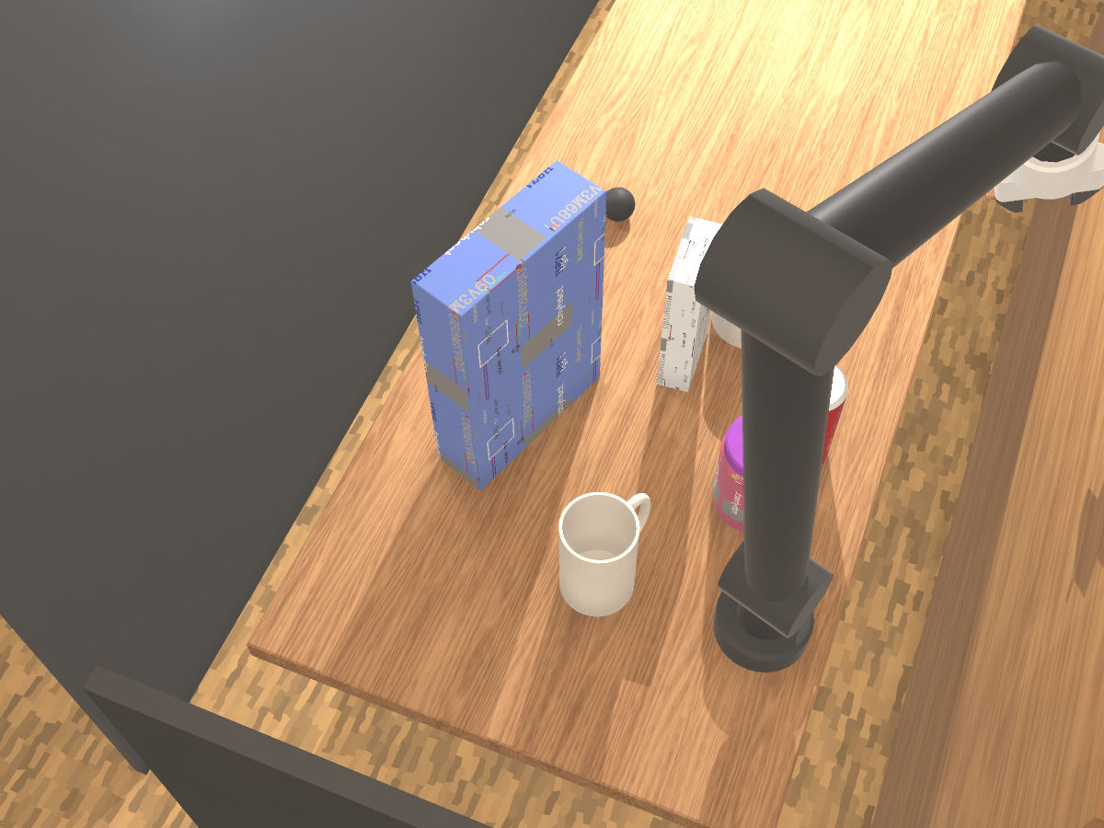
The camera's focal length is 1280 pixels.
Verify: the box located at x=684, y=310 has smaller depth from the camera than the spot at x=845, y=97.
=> Yes
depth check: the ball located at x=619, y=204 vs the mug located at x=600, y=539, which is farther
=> The ball
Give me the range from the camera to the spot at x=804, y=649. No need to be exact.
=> 1.2 meters
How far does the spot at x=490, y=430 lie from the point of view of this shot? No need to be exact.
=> 1.2 meters
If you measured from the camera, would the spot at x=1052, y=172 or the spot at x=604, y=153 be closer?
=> The spot at x=1052, y=172
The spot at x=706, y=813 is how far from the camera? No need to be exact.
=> 1.1 meters
